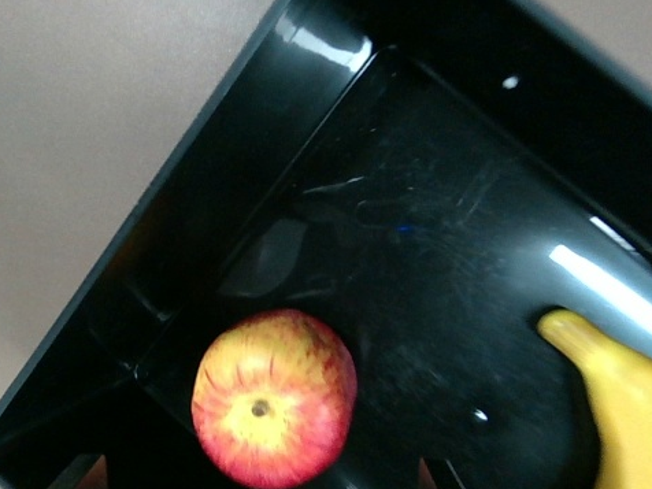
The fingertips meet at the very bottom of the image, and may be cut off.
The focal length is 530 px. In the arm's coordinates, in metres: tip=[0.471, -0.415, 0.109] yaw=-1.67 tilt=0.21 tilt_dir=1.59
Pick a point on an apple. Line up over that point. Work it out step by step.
Apple: pixel (276, 397)
Where the gripper would land: (290, 435)
Gap right in the image: about -0.005 m
Gap up in the image: about 0.015 m
Image right, in the arm's axes = (cos(yaw), sin(yaw)) = (cos(-1.67), sin(-1.67)) = (-0.099, -0.995)
Image up, in the arm's axes = (-sin(yaw), cos(yaw)) = (0.995, -0.099)
Move = gap right * image right + gap up * image up = -0.005 * (-0.099, -0.995) + 0.015 * (0.995, -0.099) = (0.015, 0.003) m
Target = tip + move = (0.471, -0.415) + (0.015, 0.003) = (0.486, -0.412) m
Distance to move = sqrt(0.015^2 + 0.003^2) = 0.015 m
Lined up before moving (within 0.02 m)? 0.015 < 0.02, so yes
